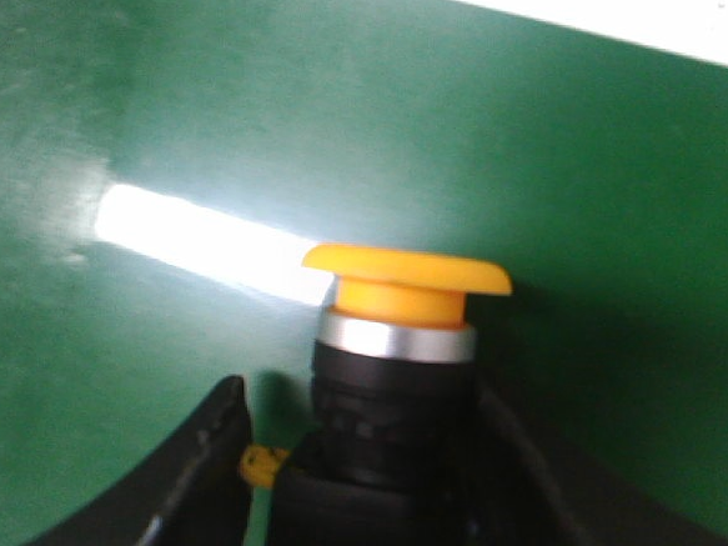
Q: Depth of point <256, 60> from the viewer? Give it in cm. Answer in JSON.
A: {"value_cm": 13.4}
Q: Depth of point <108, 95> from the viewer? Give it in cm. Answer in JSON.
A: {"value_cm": 13.7}
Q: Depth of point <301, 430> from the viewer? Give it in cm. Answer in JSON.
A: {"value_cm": 12.9}
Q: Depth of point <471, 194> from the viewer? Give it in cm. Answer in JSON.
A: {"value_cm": 12.9}
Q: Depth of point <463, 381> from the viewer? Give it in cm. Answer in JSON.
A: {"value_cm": 10.3}
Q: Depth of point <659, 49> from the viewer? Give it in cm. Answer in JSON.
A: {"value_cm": 12.7}
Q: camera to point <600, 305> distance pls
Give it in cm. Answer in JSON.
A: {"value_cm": 12.7}
